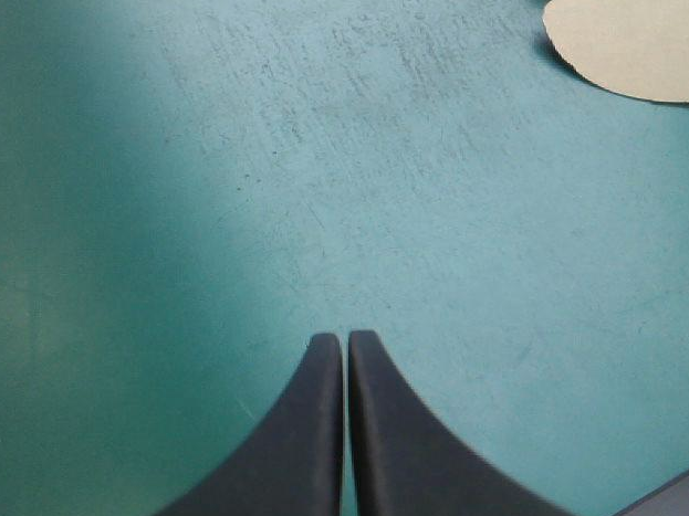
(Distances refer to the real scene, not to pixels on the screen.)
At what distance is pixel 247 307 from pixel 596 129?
30.5cm

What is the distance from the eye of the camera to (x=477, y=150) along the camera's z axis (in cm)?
43.3

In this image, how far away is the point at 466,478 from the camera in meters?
0.07

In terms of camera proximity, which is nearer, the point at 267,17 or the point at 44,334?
the point at 44,334

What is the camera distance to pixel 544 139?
17.08 inches

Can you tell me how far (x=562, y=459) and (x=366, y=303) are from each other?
153 mm

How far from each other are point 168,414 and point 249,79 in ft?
0.93

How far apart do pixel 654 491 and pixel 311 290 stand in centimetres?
24.2

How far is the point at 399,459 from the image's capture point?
0.07 metres

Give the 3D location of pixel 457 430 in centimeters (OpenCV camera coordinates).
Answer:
(7.1, 10.8, 35.2)

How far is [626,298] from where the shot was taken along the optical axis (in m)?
0.38

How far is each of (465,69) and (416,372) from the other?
0.870 feet

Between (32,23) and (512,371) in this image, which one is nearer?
(512,371)

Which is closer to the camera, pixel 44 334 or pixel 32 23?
pixel 44 334

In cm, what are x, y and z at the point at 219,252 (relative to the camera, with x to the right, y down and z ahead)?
(-9.3, -0.4, 40.7)

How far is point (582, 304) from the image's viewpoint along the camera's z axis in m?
0.38

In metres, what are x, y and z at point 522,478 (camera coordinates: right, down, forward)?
(0.107, 0.132, 0.340)

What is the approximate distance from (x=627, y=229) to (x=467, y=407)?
0.18 m

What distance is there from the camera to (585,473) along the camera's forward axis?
340 millimetres

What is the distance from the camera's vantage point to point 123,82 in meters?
0.47

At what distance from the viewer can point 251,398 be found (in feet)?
1.20
